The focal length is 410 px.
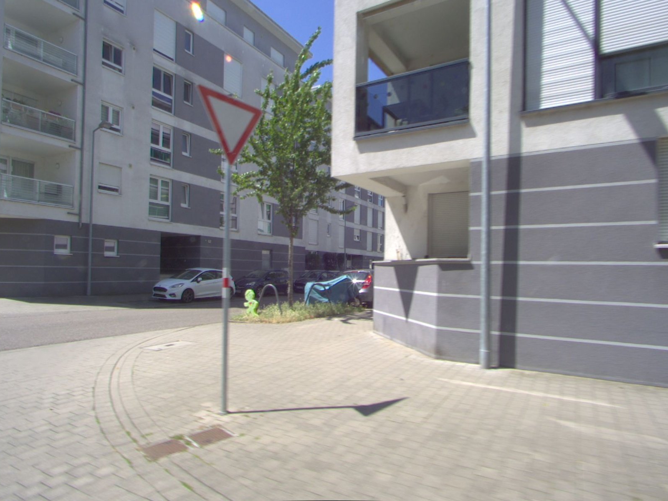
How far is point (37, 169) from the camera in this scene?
19.1 meters

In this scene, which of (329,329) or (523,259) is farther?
(329,329)

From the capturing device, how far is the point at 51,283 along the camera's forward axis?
17.0m

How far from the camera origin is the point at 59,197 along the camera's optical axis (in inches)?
684

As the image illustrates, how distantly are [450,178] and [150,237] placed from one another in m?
17.3

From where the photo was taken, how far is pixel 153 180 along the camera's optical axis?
21.7m

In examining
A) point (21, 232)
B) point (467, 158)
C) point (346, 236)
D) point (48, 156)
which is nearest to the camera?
point (467, 158)

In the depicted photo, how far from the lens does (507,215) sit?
608 cm

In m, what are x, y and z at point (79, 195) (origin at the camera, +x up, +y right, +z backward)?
(2.33, -11.25, -18.07)

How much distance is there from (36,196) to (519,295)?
18.5 meters

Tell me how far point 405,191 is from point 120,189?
15921mm

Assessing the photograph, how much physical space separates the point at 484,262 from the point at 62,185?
19104 millimetres

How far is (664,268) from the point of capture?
16.8 ft

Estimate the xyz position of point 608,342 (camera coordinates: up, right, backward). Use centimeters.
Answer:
(-116, 358, -536)

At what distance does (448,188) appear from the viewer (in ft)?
29.8

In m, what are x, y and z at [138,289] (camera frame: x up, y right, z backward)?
(-1.91, -9.82, -20.48)

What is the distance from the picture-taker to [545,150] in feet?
19.2

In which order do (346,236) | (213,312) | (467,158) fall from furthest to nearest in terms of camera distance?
(346,236)
(213,312)
(467,158)

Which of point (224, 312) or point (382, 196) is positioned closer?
point (382, 196)

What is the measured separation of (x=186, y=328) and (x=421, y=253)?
19.3 ft

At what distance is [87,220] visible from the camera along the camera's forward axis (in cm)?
1834

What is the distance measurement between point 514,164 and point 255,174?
28.8ft
